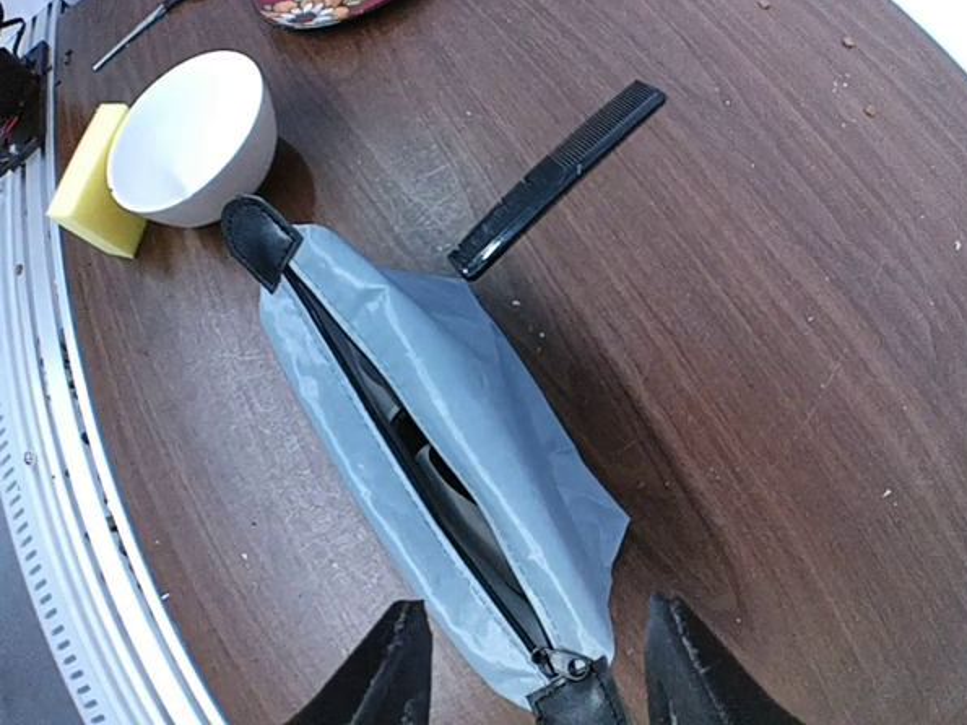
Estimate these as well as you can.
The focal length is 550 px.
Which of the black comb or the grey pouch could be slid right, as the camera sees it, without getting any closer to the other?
The black comb
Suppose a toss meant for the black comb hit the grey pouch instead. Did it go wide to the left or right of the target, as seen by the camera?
Left
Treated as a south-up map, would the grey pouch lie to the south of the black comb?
No
